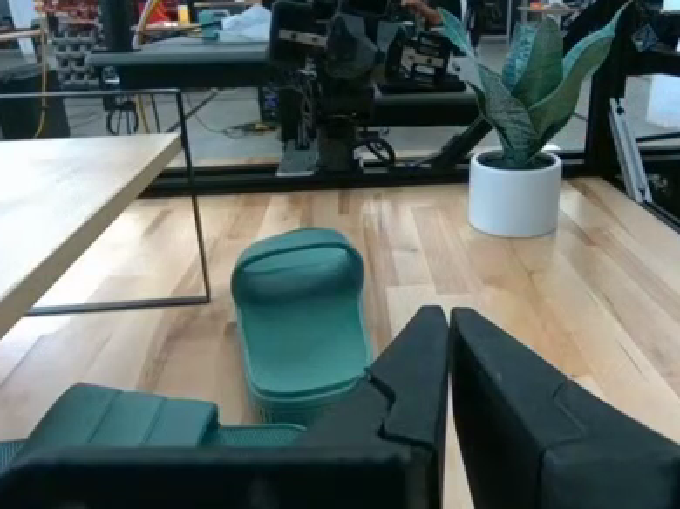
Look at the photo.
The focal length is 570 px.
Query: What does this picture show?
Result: It shows a robot-style gripper near green slide sandals on a wooden surface, with a potted plant and black machinery further back.
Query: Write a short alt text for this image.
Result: Black gripper jaws over green slides on a wooden surface, with a potted plant behind.
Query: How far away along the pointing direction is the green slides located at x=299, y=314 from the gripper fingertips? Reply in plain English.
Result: Close to 10 in.
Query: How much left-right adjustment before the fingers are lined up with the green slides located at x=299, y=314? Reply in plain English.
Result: 3 in left, more or less.
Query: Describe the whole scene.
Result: A pair of green slide sandals sits on a light wooden surface, with the dark jaws of a gripper reaching in from the bottom of the view. A leafy plant in a white pot stands at the back right, and part of a pale wooden shelf or tabletop with a thin dark metal frame is on the left. Behind the surface is a cluttered workshop-like area with black equipment and cables.
